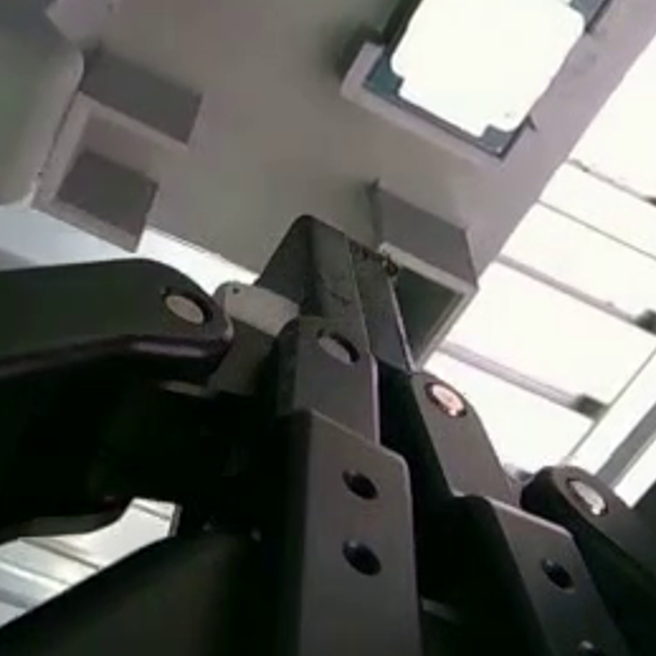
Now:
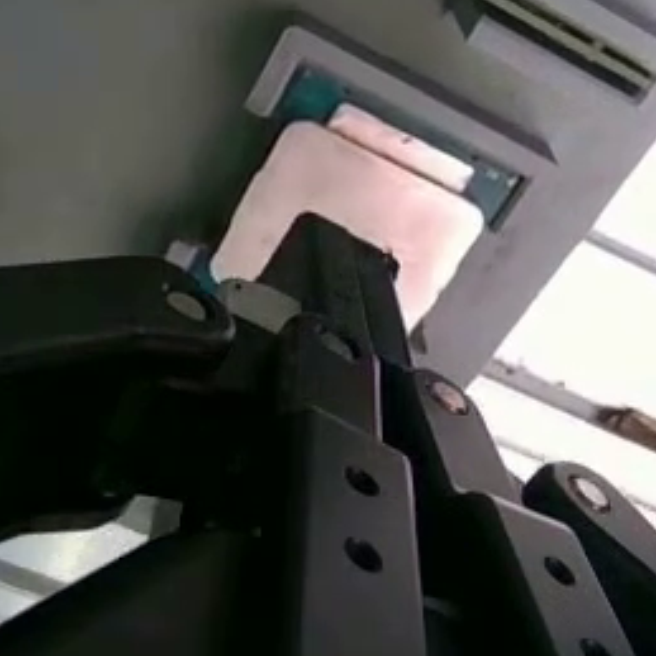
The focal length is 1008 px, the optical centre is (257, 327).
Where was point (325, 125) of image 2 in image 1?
out of view
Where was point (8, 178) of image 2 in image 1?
[240, 3]
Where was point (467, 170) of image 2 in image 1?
out of view
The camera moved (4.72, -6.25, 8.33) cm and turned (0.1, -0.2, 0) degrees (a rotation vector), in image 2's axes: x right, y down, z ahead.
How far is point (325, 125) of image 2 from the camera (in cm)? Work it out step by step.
Match in image 1: out of view, so can't triangulate
Depth by eye ≈ 18.3 cm
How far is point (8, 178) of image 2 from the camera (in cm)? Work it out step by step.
Match in image 1: (240, 3)
Lens distortion: small
Without the rotation = (240, 3) rotated by (-0.1, 0.2, 0) degrees = (244, 5)
Parallax in x = 244 - 8 = 236 px
Pixels from centre = 244 - 257 = -13 px
Depth = (focal length * move right - pixels from centre * move ahead) / parallax = (1008 * 4.72 - (-13) * 8.33) / 236 = (4757.76 - (-108.29)) / 236 = 4866.05 / 236 = 20.6 cm
